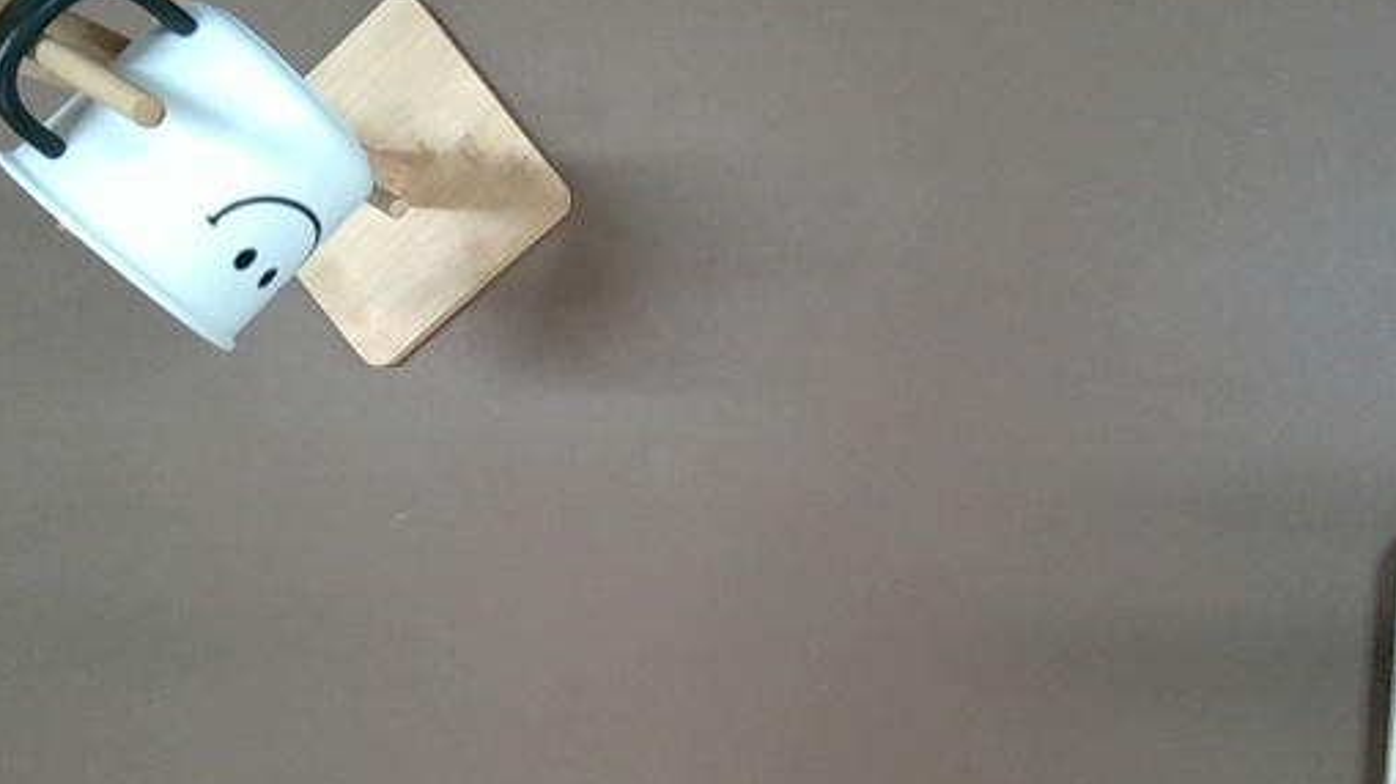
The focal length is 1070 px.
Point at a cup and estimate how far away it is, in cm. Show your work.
Pixel: (209, 206)
Edge pixels: (70, 228), (249, 31)
Apparent size = sqrt((249 - 70)^2 + (228 - 31)^2) = 266 px
Real size ≈ 8.6 cm
Distance from the camera = focal length * real size / apparent size = 1070 * 8.6 / 266 = 34.6 cm
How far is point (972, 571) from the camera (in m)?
0.613
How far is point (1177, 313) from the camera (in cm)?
58.3
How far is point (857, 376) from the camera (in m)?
0.611
